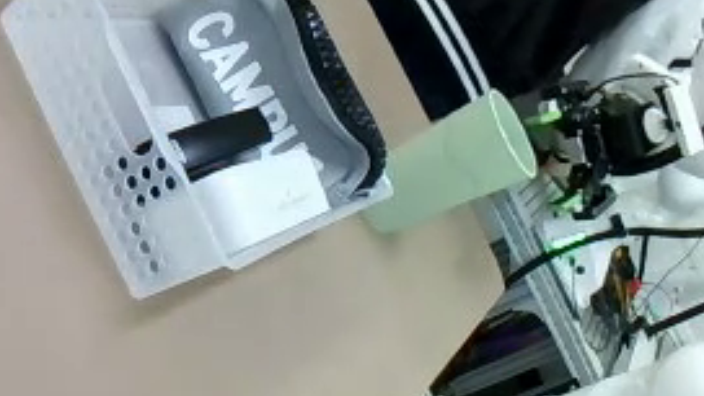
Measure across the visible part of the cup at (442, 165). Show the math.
True size ~ 7.4 cm
Edges: (428, 128), (458, 206)
Size in pixels = sqrt((458 - 428)**2 + (206 - 128)**2) = 84 px
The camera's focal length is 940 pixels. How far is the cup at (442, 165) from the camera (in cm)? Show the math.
Distance = focal length * true size / size in pixels = 940 * 7.4 / 84 = 82.8 cm
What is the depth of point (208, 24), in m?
0.68
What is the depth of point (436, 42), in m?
1.30
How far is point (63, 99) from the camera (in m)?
0.52
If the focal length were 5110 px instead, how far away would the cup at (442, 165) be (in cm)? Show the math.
Distance = focal length * true size / size in pixels = 5110 * 7.4 / 84 = 450.2 cm
